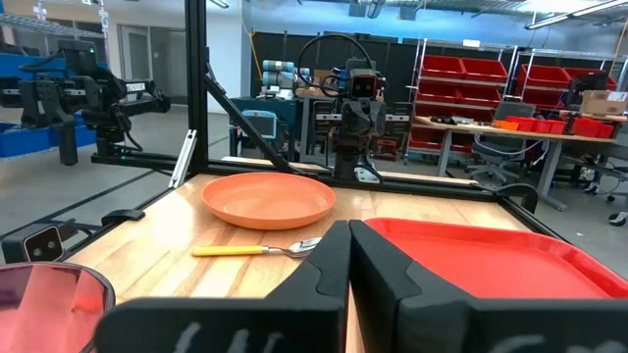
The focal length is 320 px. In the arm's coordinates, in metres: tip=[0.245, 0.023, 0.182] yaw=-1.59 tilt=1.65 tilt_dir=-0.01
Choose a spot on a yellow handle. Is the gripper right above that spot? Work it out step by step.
Yellow handle: at (256, 249)
Spot straight below the gripper: below the image
Gap right in the image: about -0.079 m
Gap up in the image: about 0.305 m
Image right, in the arm's axes = (cos(yaw), sin(yaw)) = (cos(-1.59), sin(-1.59)) = (-0.019, -1.000)
Image up, in the arm's axes = (-sin(yaw), cos(yaw)) = (1.000, -0.019)
Move = gap right * image right + gap up * image up = -0.079 * (-0.019, -1.000) + 0.305 * (1.000, -0.019) = (0.307, 0.073) m
Goal = tip + move = (0.245, 0.023) + (0.307, 0.073) = (0.552, 0.096) m
Length of the move = sqrt(0.307^2 + 0.073^2) = 0.316 m
Lined up (within 0.02 m)? 0.316 >= 0.02, so no
